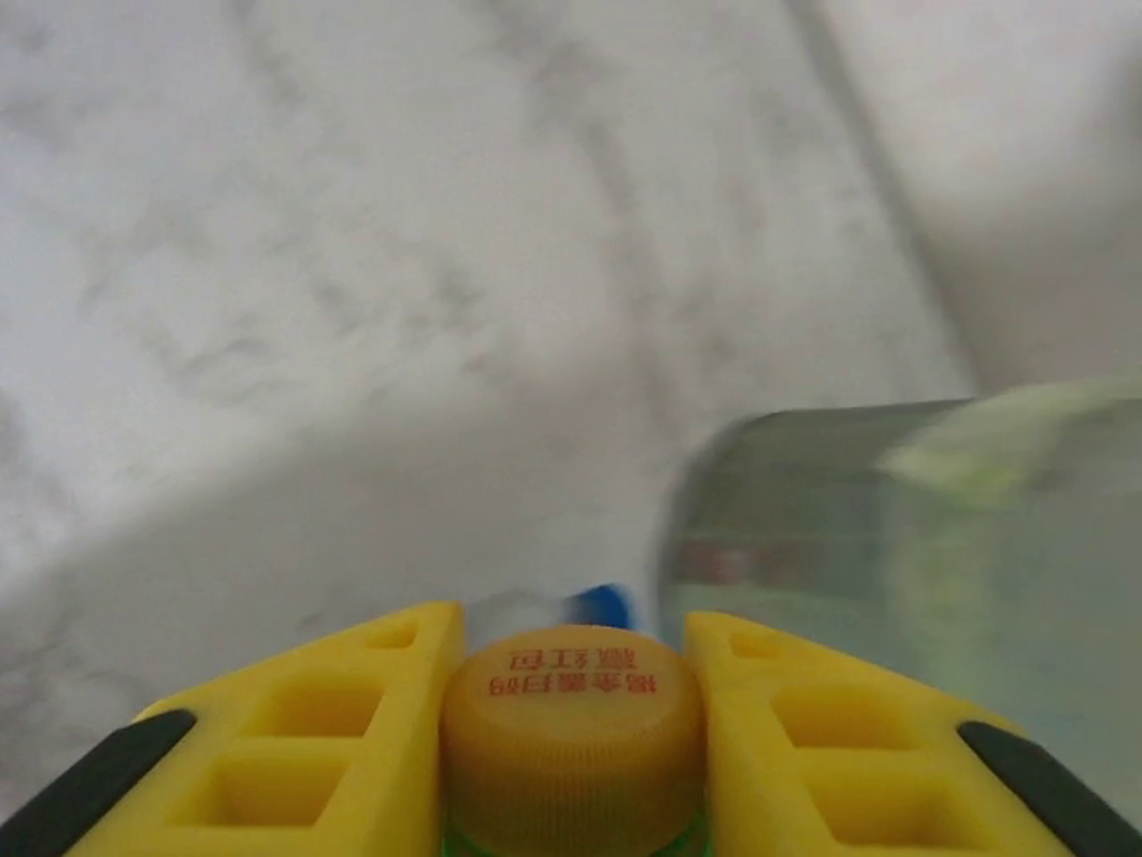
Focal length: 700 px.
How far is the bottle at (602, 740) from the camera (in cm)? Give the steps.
Physical span ~ 2.9 cm
Opposite edges: (441, 740), (703, 740)
Span in pixels = 703 - 441 = 262 px
Depth = focal length * physical span / span in pixels = 700 * 2.9 / 262 = 7.7 cm
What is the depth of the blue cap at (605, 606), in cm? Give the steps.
Physical span ~ 2.9 cm
Opposite edges: (571, 606), (628, 606)
Span in pixels = 628 - 571 = 57 px
Depth = focal length * physical span / span in pixels = 700 * 2.9 / 57 = 35.6 cm
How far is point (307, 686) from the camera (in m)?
0.071
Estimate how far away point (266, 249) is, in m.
0.288
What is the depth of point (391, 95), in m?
0.318
